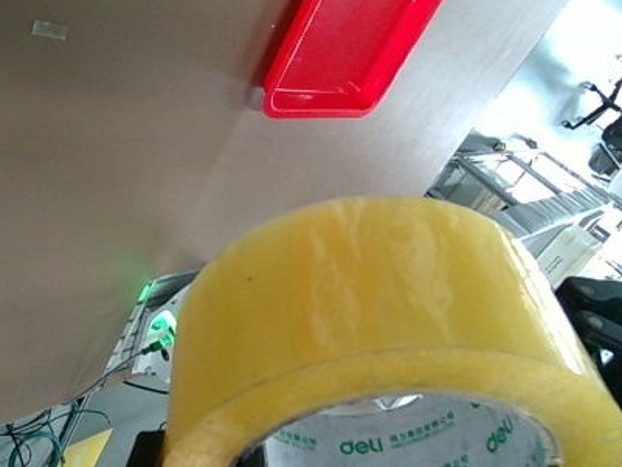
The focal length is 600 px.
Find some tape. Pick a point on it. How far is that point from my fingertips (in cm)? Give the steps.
Where the fingertips would meet: pixel (201, 465), depth ≈ 16.4 cm
Tape: pixel (380, 340), depth ≈ 10.8 cm
Forward = object depth - fingertip depth = 10.8 - 16.4 = -5.6 cm
Right of the fingertips ≈ 3.6 cm
Down from the fingertips ≈ -4.4 cm
Straight-line distance = √(forward² + right² + down²) = √((-5.6)² + 3.6² + (-4.4)²) = 8.0 cm
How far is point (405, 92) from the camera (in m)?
1.039
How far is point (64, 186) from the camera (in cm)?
65.9
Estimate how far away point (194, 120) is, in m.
0.724
